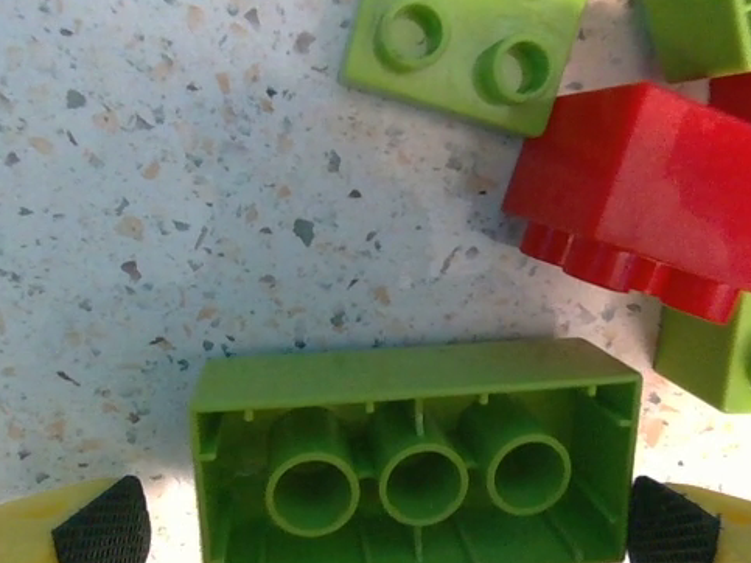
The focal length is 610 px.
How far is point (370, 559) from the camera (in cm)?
9.1
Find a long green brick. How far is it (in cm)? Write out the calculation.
Position in the image: (384, 468)
Endpoints: (198, 486), (633, 446)
Apparent size = √((633 - 198)² + (486 - 446)²) = 437 px
True size ≈ 6.3 cm
Distance = focal length × true size / apparent size = 610 × 6.3 / 437 = 8.8 cm
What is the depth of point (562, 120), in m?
0.085
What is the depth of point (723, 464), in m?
0.120
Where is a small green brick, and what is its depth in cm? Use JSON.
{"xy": [475, 2], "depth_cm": 8.4}
